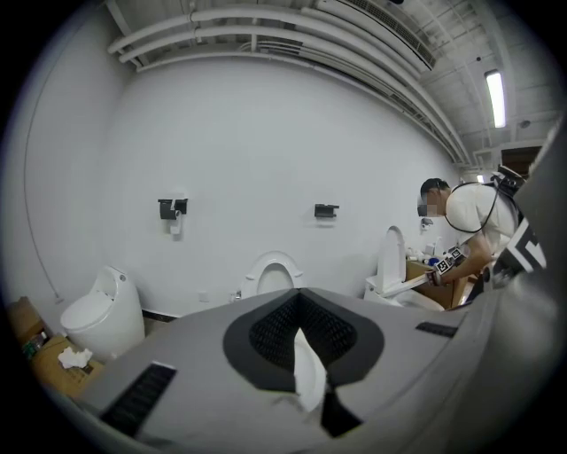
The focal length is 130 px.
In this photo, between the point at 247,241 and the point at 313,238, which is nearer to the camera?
the point at 247,241

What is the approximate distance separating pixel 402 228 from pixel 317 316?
1.802 m

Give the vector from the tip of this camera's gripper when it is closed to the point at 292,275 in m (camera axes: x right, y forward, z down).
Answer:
(-0.012, 0.570, 0.225)

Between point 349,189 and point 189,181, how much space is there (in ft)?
4.151

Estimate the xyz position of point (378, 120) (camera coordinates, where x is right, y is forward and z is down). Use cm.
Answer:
(97.0, 113.9, -117.8)

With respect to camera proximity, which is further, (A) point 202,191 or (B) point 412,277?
(B) point 412,277

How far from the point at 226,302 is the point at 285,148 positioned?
4.287ft

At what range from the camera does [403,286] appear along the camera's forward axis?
2.962ft

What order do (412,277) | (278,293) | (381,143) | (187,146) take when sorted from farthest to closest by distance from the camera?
1. (381,143)
2. (412,277)
3. (187,146)
4. (278,293)

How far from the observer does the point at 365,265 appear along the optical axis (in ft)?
4.040

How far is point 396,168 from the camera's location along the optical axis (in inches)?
48.90

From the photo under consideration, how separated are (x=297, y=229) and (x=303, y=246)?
0.504 ft

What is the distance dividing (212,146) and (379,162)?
4.982 ft

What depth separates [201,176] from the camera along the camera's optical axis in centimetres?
79.7

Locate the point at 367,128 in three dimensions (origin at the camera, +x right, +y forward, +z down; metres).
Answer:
(0.758, 1.101, -0.983)

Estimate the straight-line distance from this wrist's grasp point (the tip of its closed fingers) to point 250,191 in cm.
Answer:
89.1

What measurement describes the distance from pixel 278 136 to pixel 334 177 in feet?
1.818

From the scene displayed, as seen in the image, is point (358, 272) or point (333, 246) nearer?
point (333, 246)

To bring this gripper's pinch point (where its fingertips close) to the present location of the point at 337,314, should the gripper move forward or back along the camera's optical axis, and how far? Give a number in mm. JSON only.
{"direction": "back", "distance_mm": 44}

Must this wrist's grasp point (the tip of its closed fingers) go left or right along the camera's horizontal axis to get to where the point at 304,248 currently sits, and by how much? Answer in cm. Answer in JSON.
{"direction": "right", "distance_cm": 7.7}

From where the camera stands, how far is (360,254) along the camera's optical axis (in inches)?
47.13

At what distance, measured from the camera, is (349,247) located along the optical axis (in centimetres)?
115.6

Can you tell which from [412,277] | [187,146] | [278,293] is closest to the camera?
[278,293]

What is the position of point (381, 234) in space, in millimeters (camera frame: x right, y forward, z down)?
(916, 1247, 120)

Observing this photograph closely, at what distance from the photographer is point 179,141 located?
2.337 ft

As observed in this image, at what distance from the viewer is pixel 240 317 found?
2.52 inches

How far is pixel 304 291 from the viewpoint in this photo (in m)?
0.100
